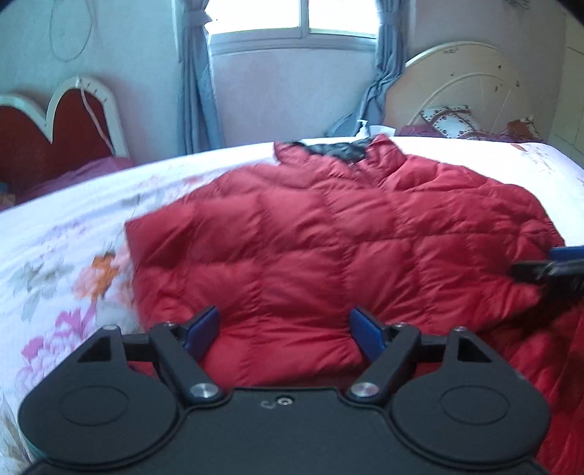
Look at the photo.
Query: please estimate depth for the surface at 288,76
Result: Close to 111.6 centimeters.
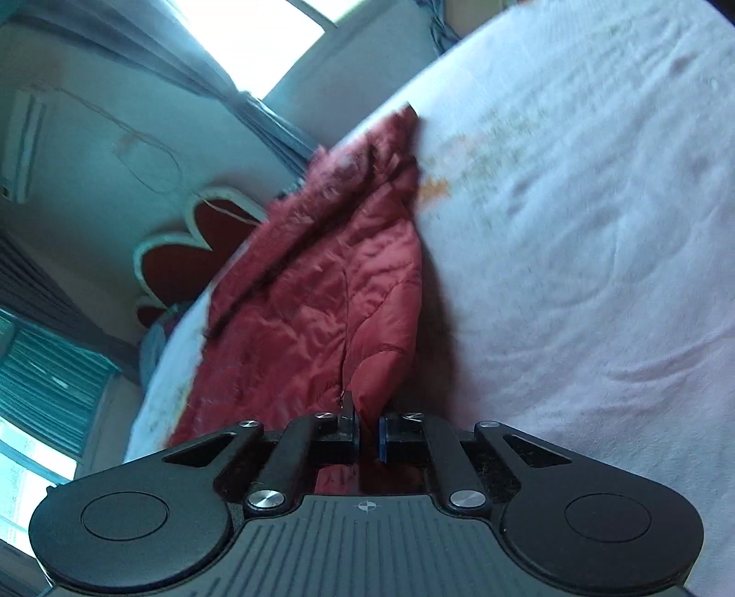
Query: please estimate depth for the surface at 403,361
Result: Close to 15.1 centimeters.
